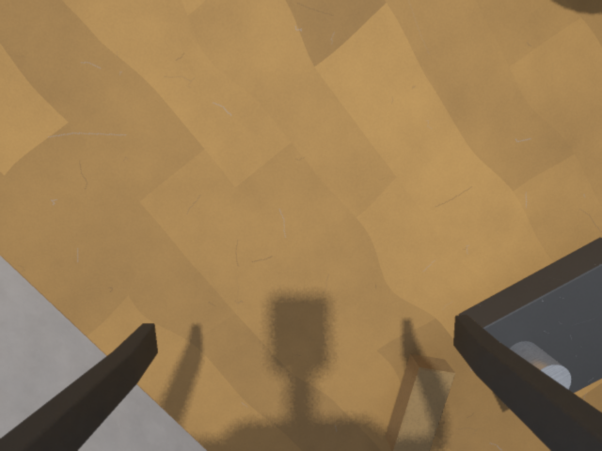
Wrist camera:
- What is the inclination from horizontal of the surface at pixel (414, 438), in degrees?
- About 0°.
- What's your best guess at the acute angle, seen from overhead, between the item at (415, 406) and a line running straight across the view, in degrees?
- About 77°.
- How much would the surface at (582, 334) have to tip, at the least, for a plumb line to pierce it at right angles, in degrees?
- About 0°.
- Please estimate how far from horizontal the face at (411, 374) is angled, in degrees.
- About 89°.
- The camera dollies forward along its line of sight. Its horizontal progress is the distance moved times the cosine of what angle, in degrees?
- About 77°.
